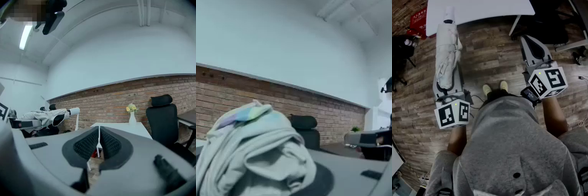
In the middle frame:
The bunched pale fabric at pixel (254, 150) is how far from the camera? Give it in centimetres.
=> about 6.8 cm
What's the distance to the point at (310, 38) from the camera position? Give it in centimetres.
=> about 154.6 cm
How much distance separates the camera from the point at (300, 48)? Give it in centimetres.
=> about 137.1 cm
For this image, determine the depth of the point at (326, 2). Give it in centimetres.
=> about 190.3 cm
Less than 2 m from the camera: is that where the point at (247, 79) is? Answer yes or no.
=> yes
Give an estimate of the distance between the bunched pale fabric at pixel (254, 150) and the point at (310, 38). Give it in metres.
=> about 1.754 m
